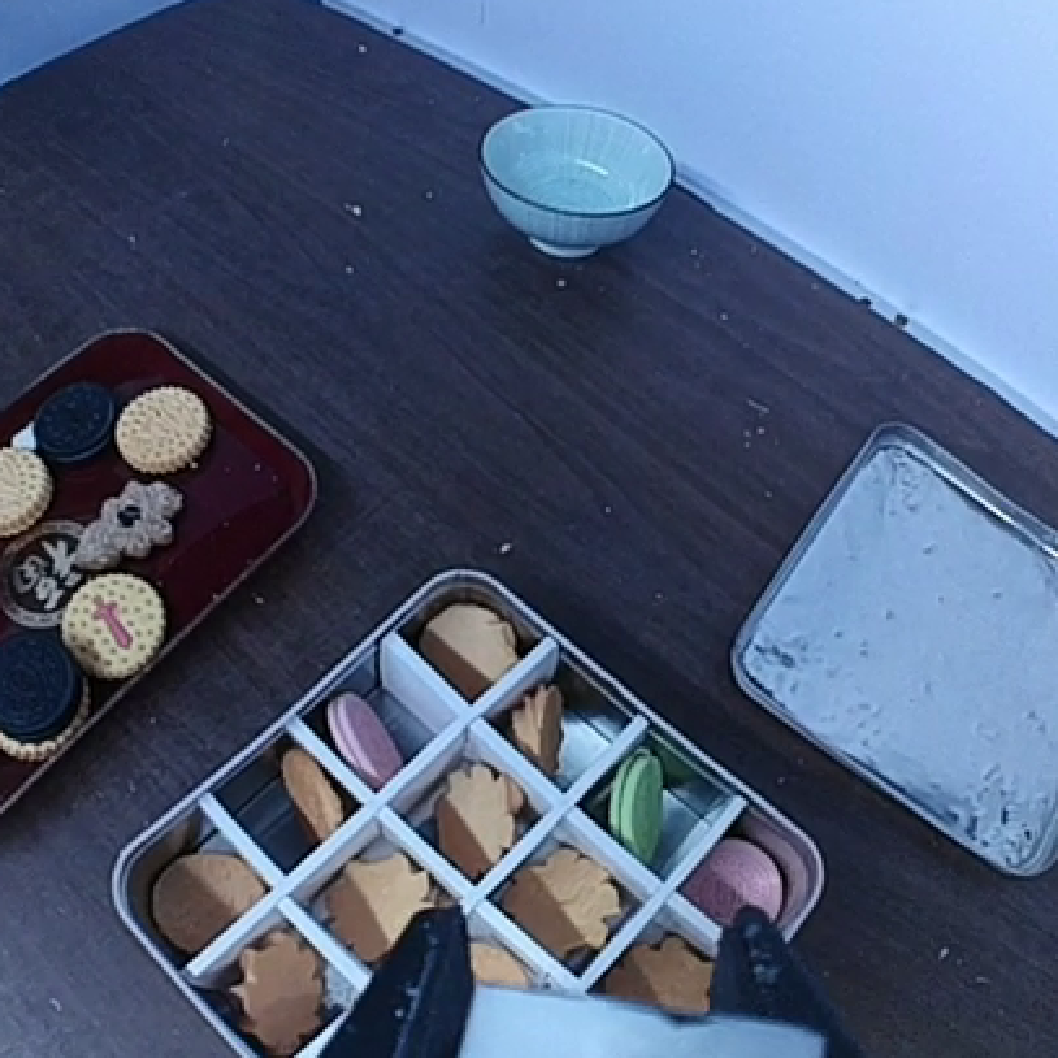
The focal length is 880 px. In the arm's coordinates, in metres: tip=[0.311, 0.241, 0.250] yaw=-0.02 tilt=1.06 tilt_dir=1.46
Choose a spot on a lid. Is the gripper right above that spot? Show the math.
Lid: pixel (937, 638)
Going straight down, the gripper lands at: (490, 1014)
Gap right in the picture: about 0.209 m
Gap up in the picture: about 0.165 m
Picture right, in the arm's axes = (cos(yaw), sin(yaw)) = (cos(-0.02), sin(-0.02)) = (1.000, -0.020)
Picture up, in the arm's axes = (-sin(yaw), cos(yaw)) = (0.020, 1.000)
Move = gap right * picture right + gap up * picture up = 0.209 * (1.000, -0.020) + 0.165 * (0.020, 1.000) = (0.212, 0.161) m
New position = tip + move = (0.311, 0.241) + (0.212, 0.161) = (0.523, 0.402) m
Distance to move = sqrt(0.212^2 + 0.161^2) = 0.266 m
Lined up (within 0.02 m)? 0.266 >= 0.02, so no
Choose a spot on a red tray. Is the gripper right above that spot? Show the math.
Red tray: pixel (248, 492)
Going straight down, the gripper lands at: (490, 1014)
Gap right in the picture: about -0.122 m
Gap up in the picture: about 0.219 m
Picture right, in the arm's axes = (cos(yaw), sin(yaw)) = (cos(-0.02), sin(-0.02)) = (1.000, -0.020)
Picture up, in the arm's axes = (-sin(yaw), cos(yaw)) = (0.020, 1.000)
Move = gap right * picture right + gap up * picture up = -0.122 * (1.000, -0.020) + 0.219 * (0.020, 1.000) = (-0.118, 0.221) m
New position = tip + move = (0.311, 0.241) + (-0.118, 0.221) = (0.193, 0.462) m
Distance to move = sqrt((-0.118)^2 + 0.221^2) = 0.251 m
Lined up (within 0.02 m)? 0.251 >= 0.02, so no
